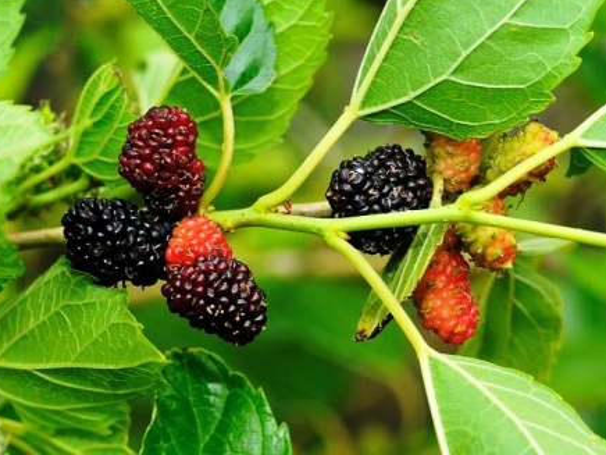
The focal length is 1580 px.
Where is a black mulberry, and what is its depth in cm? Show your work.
Location: (164, 162)
Opposite edges: (152, 107), (177, 219)
Apparent span = √((177 − 152)² + (219 − 107)²) = 115 px
Actual span ≈ 2.1 cm
Distance from the camera = focal length × actual span ÷ apparent span = 1580 × 2.1 ÷ 115 = 28.9 cm
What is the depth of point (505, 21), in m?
0.29
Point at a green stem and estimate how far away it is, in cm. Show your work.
Location: (380, 290)
Opposite edges: (332, 233), (428, 351)
Apparent span = √((428 − 332)² + (351 − 233)²) = 152 px
Actual span ≈ 2.7 cm
Distance from the camera = focal length × actual span ÷ apparent span = 1580 × 2.7 ÷ 152 = 28.1 cm
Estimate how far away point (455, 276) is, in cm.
29.4
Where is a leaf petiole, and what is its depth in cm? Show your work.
Location: (224, 152)
Opposite edges: (209, 206), (230, 96)
Apparent span = √((230 − 209)² + (206 − 96)²) = 112 px
Actual span ≈ 2.1 cm
Distance from the camera = focal length × actual span ÷ apparent span = 1580 × 2.1 ÷ 112 = 29.6 cm
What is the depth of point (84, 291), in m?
0.29
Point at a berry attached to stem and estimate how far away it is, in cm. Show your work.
Location: (380, 194)
Opposite edges: (349, 241), (407, 149)
Apparent span = √((407 − 349)² + (241 − 149)²) = 109 px
Actual span ≈ 2.0 cm
Distance from the camera = focal length × actual span ÷ apparent span = 1580 × 2.0 ÷ 109 = 29.0 cm
